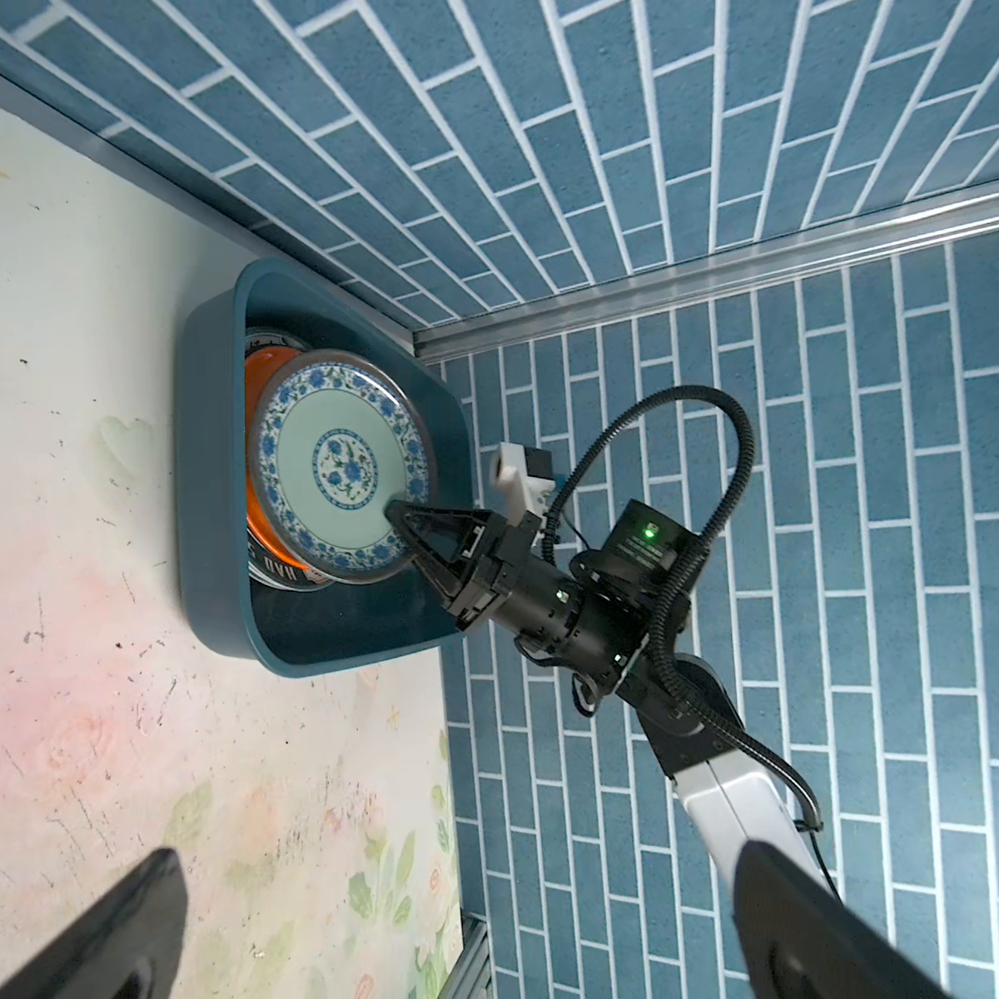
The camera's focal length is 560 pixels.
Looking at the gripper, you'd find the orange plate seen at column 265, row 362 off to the left in this shot.
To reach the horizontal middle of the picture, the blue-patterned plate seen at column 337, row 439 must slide right.
